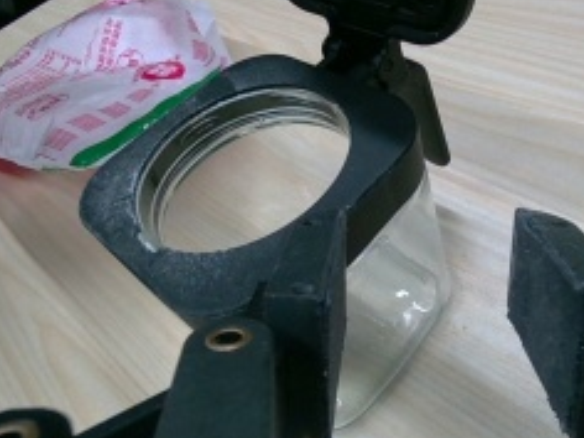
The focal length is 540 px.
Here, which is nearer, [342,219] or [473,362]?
[342,219]

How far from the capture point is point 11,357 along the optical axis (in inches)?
9.51

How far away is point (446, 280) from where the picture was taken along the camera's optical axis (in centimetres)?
18.6

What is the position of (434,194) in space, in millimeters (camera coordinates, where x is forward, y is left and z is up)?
(216, -59, 10)

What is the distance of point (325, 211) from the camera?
9.6 centimetres

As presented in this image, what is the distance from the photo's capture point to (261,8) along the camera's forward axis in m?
0.365

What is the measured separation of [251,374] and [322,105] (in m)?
0.098

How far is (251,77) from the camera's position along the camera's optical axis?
161 millimetres

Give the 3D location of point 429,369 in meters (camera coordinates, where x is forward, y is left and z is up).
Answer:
(0.172, -0.045, -0.050)

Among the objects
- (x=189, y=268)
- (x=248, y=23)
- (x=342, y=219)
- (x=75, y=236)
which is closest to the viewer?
(x=342, y=219)

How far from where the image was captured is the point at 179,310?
11.7cm

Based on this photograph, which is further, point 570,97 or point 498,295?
point 570,97

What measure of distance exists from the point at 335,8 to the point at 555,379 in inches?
4.47

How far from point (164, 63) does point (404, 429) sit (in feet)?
0.669

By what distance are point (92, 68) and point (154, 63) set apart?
4.1 centimetres

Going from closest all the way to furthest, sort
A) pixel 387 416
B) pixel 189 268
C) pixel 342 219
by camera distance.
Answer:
pixel 342 219
pixel 189 268
pixel 387 416

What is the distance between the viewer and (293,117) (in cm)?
16.1

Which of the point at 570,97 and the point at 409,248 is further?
the point at 570,97

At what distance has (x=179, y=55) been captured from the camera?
277 mm

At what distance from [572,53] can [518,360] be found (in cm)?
16.1

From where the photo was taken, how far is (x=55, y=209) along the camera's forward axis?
29.8 cm

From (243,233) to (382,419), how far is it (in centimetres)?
10.3

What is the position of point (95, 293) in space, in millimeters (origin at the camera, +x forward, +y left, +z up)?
(249, 83, -32)
